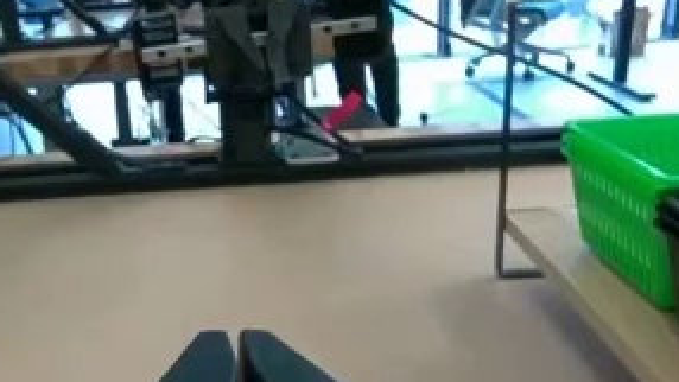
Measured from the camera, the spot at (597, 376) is 44 centimeters away.
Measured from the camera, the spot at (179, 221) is 68 centimeters away.
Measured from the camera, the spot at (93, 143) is 77 centimeters away.
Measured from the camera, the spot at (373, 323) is 49 centimeters away.
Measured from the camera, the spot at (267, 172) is 78 centimeters away.
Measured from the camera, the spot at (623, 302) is 43 centimeters away.
